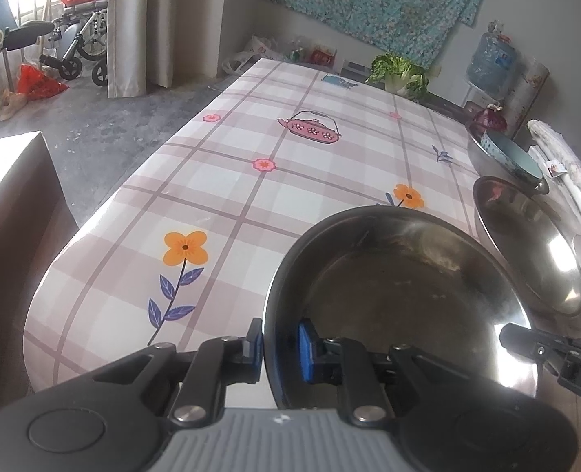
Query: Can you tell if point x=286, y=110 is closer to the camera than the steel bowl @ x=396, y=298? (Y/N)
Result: N
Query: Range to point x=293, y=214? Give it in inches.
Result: 9.6 inches
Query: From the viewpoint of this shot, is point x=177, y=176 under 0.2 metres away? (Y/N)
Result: N
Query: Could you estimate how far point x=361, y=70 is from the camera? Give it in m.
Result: 0.746 metres
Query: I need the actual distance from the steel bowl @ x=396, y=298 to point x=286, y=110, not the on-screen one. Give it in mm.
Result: 280 millimetres
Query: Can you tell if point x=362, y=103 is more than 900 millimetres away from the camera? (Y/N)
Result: N
